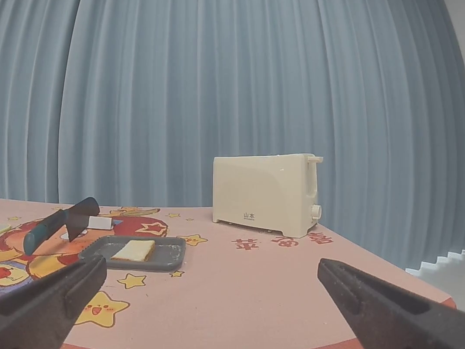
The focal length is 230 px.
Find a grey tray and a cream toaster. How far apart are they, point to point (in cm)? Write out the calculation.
Grey tray: at (168, 253), depth ≈ 34.5 cm
Cream toaster: at (270, 192), depth ≈ 43.7 cm
Gap in the image plane ≈ 20.4 cm
Depth gap = 43.7 - 34.5 = 9.2 cm
Distance = sqrt(gap in the image plane^2 + depth gap^2) = sqrt(20.4^2 + 9.2^2) = 22.4 cm
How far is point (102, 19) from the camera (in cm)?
123.1
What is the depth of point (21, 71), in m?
1.20
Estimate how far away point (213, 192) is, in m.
0.54
